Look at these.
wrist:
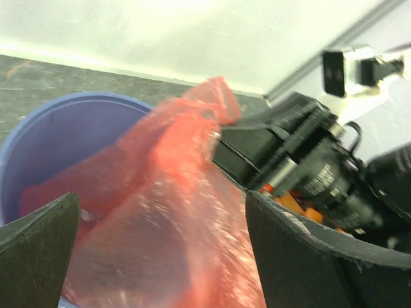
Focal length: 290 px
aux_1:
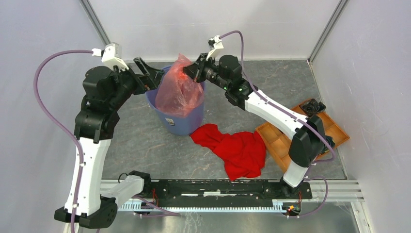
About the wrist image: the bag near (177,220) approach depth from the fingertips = 0.9 in.
